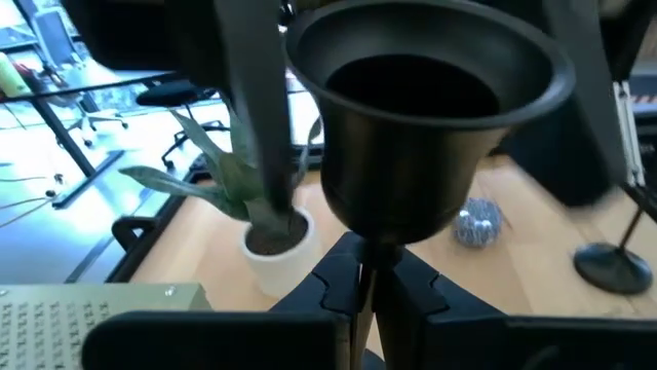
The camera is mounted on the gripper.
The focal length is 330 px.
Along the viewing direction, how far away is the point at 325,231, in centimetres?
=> It's roughly 50.1 centimetres from the lens.
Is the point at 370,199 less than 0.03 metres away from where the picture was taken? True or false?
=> False.
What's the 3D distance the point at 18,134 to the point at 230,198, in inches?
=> That's roughly 184.7 inches.
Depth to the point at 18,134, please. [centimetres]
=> It's roughly 358.4 centimetres from the lens.
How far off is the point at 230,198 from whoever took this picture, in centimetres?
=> It's 31.3 centimetres away.
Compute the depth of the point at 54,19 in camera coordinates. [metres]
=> Maybe 2.915 metres.
